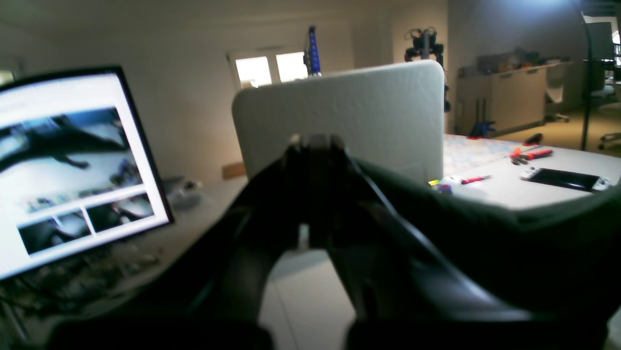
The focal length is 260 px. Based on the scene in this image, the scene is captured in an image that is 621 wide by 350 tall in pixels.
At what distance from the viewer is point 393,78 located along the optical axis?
2.869 ft

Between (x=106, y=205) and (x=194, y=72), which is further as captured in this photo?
(x=194, y=72)

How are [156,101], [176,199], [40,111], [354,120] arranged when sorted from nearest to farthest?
1. [40,111]
2. [354,120]
3. [176,199]
4. [156,101]

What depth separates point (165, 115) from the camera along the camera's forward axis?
316.8cm

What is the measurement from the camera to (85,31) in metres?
2.73

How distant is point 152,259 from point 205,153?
9.191 feet

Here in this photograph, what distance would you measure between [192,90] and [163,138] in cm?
67.9

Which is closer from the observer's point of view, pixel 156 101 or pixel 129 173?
pixel 129 173

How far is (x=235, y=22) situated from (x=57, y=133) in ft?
10.74

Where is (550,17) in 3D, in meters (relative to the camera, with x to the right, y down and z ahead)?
(3.065, -2.083, 3.368)

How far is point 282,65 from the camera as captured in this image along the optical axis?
11.799 feet

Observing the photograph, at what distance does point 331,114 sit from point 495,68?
3.99m

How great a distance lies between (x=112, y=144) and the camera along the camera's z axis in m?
0.56

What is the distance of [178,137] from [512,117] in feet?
15.06

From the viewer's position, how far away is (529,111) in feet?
12.31

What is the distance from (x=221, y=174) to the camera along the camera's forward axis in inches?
138.61

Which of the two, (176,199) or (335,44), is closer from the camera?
(176,199)

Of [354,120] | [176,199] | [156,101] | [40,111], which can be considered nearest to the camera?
[40,111]

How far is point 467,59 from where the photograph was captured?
3.68 m

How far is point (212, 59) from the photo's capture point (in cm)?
322.8

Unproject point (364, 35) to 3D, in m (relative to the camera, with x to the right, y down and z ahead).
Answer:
(0.657, -1.931, 3.581)

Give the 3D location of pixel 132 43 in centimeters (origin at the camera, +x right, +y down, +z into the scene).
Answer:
(-204.1, -149.4, 290.9)

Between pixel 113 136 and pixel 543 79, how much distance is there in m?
4.90
